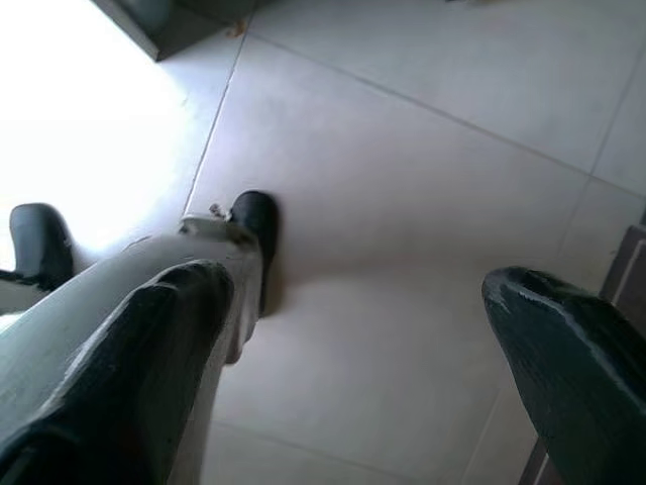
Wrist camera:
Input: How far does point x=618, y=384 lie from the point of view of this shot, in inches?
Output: That's 2.4 inches.
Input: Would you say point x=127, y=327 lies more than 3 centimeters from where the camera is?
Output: yes
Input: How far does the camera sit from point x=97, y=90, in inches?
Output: 22.5 inches, roughly.
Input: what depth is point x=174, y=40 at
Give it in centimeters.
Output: Depth: 56.4 centimeters.
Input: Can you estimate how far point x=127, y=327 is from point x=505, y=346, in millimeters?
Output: The distance is about 80 millimeters.
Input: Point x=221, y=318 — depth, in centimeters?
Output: 10.4 centimeters from the camera.
